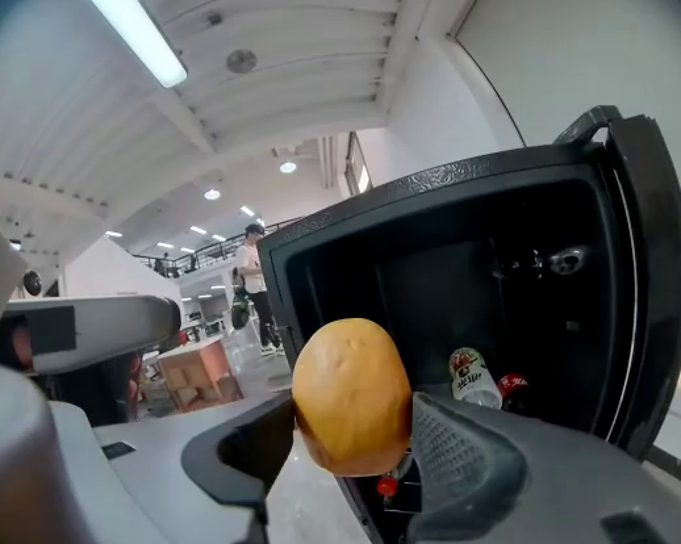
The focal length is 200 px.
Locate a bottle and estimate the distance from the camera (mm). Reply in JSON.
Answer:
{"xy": [467, 376], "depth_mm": 285}

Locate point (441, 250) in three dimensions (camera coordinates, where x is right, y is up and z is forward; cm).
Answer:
(23.3, 5.5, 43.8)

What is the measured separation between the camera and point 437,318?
0.45 m

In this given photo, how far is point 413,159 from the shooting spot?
1968 mm

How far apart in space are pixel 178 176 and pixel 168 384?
7.863ft

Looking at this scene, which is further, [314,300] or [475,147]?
[475,147]

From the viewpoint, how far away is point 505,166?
0.433 ft

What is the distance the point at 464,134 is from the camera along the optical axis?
45.13 inches

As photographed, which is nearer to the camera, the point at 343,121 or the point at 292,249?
the point at 292,249

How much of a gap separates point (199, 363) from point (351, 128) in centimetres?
306.0

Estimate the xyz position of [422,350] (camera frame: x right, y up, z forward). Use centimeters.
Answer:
(21.5, -20.1, 47.2)

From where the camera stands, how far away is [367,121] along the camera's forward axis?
7.143 ft

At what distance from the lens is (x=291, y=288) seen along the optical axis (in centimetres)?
22.5

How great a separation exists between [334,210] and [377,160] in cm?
330.2

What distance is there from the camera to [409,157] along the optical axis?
2028 millimetres

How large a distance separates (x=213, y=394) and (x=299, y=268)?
2175mm

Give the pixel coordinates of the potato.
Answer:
(350, 394)

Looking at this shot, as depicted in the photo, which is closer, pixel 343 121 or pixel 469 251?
pixel 469 251

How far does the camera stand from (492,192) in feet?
0.46
